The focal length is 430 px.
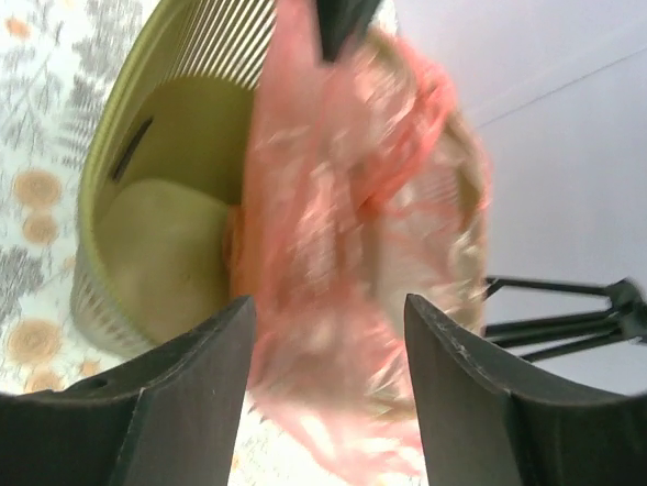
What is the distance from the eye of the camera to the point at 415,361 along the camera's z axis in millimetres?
132

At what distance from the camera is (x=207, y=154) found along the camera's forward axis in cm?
44.6

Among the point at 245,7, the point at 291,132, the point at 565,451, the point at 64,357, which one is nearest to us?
the point at 565,451

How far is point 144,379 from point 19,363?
393 millimetres

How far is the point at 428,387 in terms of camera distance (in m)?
0.115

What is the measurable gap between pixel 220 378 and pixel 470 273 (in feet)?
0.722

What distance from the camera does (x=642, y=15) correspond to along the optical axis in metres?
0.531

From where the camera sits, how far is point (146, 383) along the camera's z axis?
0.248 ft

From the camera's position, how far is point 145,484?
0.068 m

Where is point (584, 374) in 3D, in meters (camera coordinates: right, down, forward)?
(0.366, 0.184, 0.588)

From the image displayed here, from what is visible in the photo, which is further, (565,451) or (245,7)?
(245,7)

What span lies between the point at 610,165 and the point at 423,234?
408 millimetres

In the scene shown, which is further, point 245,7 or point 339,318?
point 245,7

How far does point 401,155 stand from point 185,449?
11.10 inches

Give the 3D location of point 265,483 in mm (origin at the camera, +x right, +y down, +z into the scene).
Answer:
(-65, 267, 476)

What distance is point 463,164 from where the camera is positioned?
318 mm

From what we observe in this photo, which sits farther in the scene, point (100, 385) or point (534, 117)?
point (534, 117)

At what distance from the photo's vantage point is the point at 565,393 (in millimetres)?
68

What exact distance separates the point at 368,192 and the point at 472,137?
0.291 feet

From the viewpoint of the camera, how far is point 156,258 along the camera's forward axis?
470 mm

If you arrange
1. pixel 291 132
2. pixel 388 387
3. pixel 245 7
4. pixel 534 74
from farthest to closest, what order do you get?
pixel 534 74 → pixel 245 7 → pixel 291 132 → pixel 388 387

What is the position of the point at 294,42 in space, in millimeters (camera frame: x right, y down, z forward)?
(-16, -113, 245)

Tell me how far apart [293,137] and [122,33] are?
1.286ft
